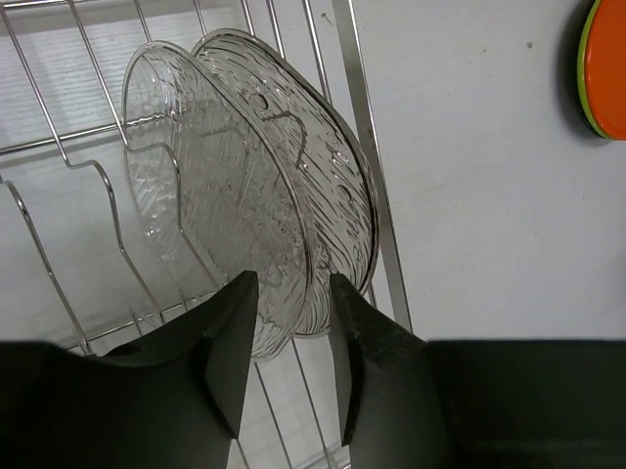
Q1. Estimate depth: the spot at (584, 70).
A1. 34 cm

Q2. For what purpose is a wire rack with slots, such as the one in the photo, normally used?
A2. Holding and drying dishes.

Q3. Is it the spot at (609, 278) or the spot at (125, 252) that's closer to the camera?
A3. the spot at (125, 252)

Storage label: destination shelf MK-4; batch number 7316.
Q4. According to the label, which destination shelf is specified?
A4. The specified destination shelf is MK-4.

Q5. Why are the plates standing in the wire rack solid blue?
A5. They are not blue; they are clear.

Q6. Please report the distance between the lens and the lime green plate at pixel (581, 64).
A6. 34 cm

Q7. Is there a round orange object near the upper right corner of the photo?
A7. Yes, there is.

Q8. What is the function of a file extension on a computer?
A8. A file extension indicates the format of a file, which helps the operating system select a suitable program to open it.

